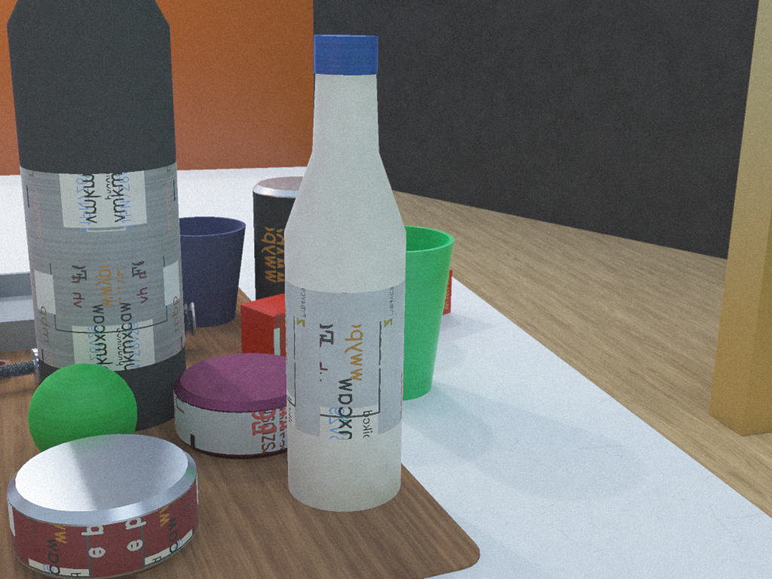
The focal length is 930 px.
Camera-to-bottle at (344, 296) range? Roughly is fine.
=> Around 44 centimeters
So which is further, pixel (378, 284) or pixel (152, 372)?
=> Pixel (152, 372)
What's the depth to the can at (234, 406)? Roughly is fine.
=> Around 51 centimeters
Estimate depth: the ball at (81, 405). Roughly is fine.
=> Around 48 centimeters
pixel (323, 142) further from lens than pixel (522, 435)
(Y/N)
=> N
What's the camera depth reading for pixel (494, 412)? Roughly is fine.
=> Around 60 centimeters
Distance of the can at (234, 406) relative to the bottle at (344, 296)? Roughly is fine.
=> Around 12 centimeters
